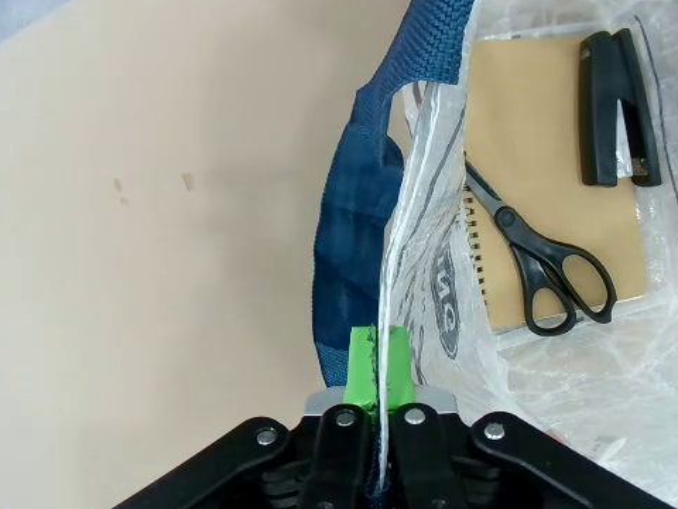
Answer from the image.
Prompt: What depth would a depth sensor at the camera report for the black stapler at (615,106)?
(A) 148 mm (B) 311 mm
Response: (B)

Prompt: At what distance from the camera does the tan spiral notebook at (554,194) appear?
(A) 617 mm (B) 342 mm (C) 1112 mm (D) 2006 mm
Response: (B)

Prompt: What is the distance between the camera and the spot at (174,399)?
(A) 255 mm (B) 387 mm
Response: (B)

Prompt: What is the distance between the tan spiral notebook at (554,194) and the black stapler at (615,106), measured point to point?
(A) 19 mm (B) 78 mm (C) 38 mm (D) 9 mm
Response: (B)

